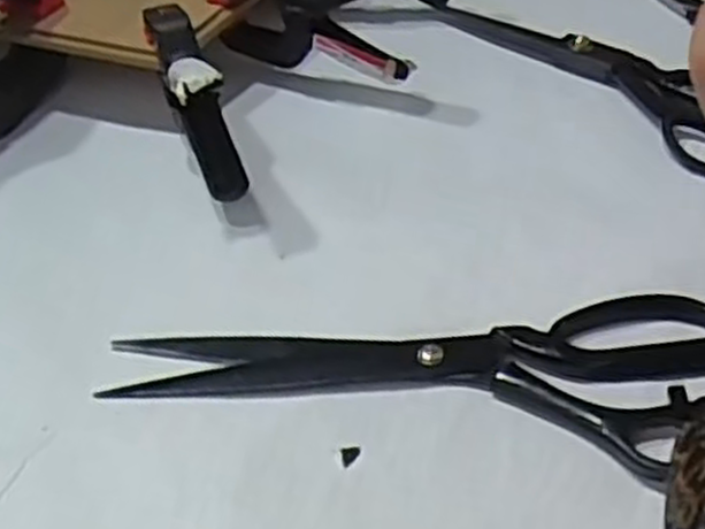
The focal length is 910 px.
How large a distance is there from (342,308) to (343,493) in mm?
86

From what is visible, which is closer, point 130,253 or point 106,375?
point 106,375

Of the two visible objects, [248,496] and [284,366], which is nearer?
[248,496]

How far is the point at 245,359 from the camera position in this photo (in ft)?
1.233

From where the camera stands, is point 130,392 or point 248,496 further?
point 130,392

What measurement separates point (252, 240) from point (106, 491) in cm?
13.2

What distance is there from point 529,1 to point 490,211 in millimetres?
261

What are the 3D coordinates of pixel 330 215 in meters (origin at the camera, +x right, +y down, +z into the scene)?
(-0.009, -0.023, 0.434)

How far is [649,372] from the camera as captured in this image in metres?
0.351

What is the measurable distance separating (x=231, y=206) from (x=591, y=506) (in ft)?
0.709

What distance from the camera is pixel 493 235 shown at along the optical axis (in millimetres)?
421

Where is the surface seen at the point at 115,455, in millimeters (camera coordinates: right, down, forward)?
(-82, 67, 349)

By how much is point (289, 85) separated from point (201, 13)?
0.061 m

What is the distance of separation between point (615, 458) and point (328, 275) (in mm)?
150

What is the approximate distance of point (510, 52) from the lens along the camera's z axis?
1.794 feet

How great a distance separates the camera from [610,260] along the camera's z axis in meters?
0.407

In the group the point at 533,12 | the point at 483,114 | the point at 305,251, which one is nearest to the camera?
the point at 305,251

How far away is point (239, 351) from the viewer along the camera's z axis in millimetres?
379

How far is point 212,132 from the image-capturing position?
1.444 ft

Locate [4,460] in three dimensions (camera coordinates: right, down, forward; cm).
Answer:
(-12.0, 6.8, 35.0)

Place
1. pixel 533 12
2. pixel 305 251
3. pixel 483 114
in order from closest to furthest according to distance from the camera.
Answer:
pixel 305 251
pixel 483 114
pixel 533 12

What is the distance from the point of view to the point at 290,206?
1.443 feet

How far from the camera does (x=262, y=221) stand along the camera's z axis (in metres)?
0.436
